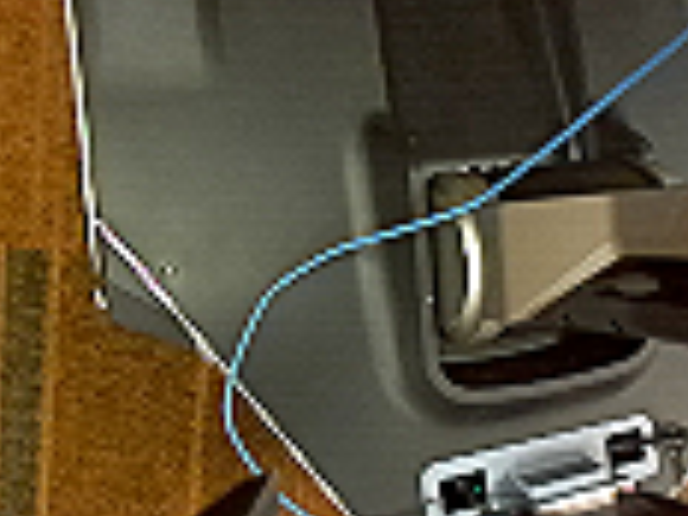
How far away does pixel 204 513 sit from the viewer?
11.3 cm

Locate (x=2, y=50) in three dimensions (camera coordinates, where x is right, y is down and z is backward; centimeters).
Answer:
(-38.4, -23.4, -61.3)

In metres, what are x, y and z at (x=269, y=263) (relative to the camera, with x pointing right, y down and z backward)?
(-0.055, 0.005, -0.403)

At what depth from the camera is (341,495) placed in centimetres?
42.6

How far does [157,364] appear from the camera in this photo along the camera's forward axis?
2.206ft

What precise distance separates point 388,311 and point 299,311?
68 mm

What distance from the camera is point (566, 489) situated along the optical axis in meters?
0.452

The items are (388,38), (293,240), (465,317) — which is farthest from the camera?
(388,38)

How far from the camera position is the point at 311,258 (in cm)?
40.9

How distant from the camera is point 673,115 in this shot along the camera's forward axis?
50.5cm

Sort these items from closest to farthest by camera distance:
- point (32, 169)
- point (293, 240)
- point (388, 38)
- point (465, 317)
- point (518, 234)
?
point (518, 234) < point (465, 317) < point (293, 240) < point (388, 38) < point (32, 169)

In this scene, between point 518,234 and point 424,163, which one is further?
point 424,163

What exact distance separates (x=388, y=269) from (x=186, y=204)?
0.156m

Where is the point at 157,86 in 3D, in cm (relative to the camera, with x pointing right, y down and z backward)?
(-13.6, -12.5, -39.4)

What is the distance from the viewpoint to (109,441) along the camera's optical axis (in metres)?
0.661

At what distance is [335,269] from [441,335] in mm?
93

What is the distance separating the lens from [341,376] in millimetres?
419

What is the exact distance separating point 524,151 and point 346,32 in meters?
0.190

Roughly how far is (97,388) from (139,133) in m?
0.394

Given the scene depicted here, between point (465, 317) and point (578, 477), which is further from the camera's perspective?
point (578, 477)

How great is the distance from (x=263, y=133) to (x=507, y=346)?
0.890 ft

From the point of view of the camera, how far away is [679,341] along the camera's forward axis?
0.244 m
